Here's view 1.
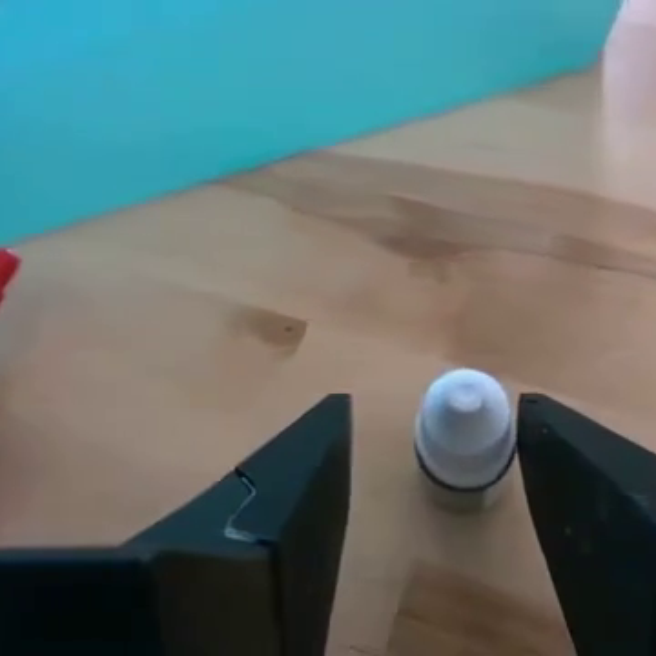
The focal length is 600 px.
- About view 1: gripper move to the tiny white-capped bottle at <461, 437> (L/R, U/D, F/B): 2 mm to the right; 0 mm down; 3 mm back
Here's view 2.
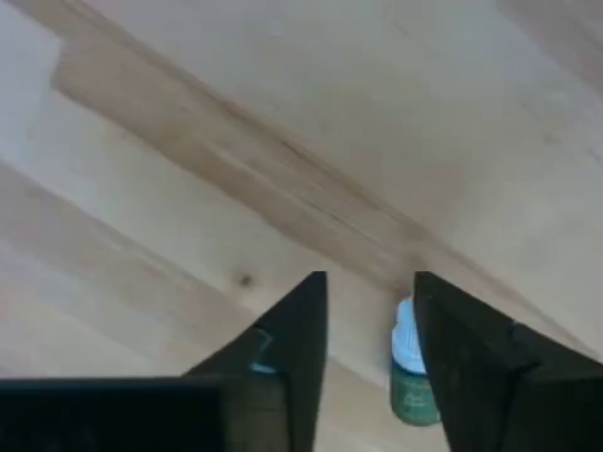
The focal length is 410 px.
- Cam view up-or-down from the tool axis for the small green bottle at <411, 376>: down
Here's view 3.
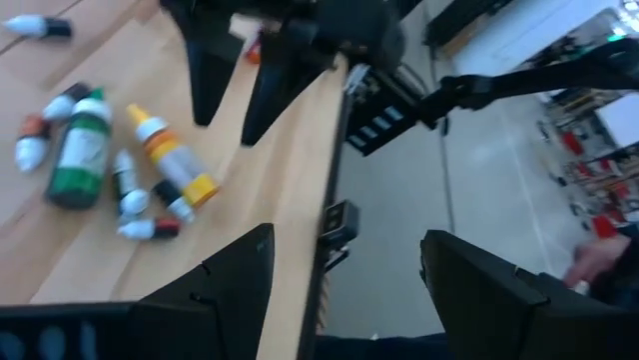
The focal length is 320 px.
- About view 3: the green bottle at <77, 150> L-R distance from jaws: 207 mm to the left
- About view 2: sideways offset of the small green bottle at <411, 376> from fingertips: 10 mm to the right
